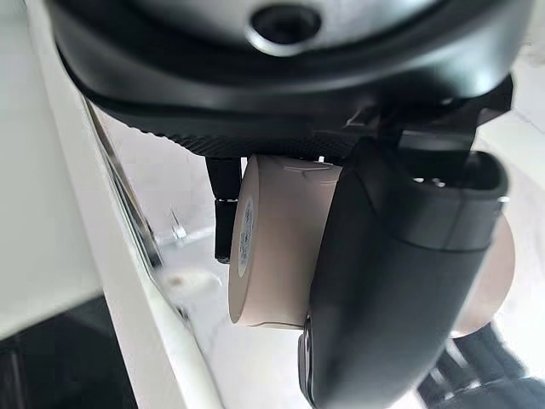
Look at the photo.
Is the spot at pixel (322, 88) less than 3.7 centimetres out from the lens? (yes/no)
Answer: no
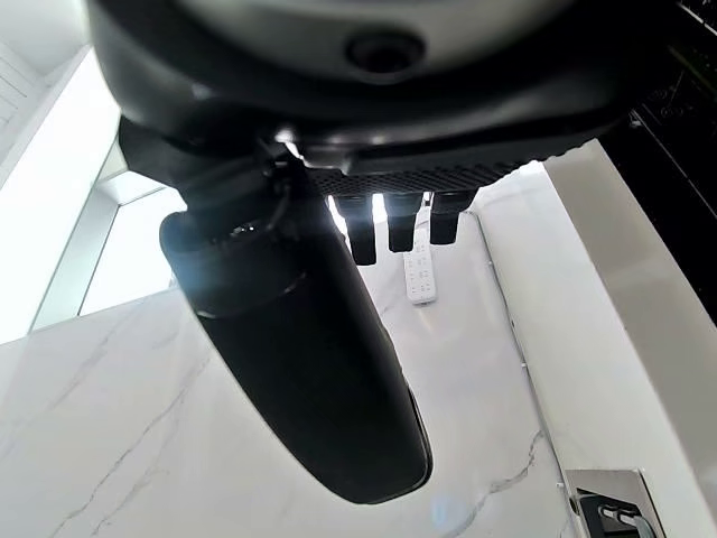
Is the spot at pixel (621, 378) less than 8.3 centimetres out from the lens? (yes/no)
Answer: no
